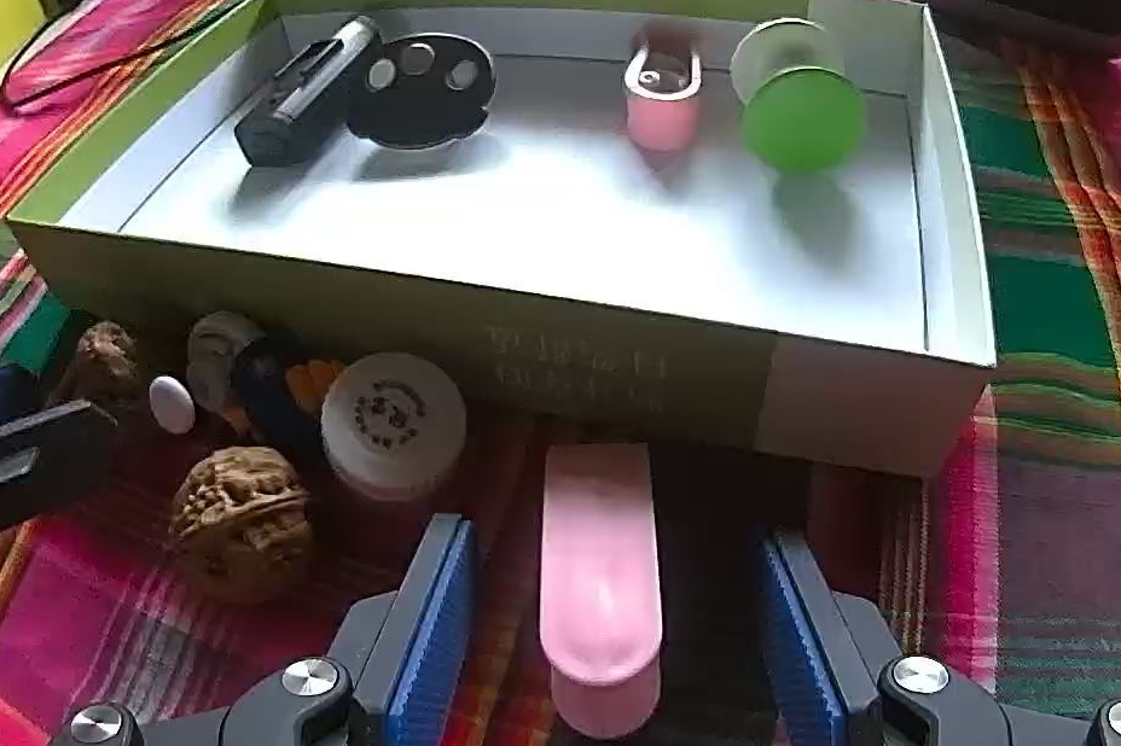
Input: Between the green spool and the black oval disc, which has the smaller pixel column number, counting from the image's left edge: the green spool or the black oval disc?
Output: the black oval disc
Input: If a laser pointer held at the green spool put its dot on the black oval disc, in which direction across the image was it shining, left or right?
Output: left
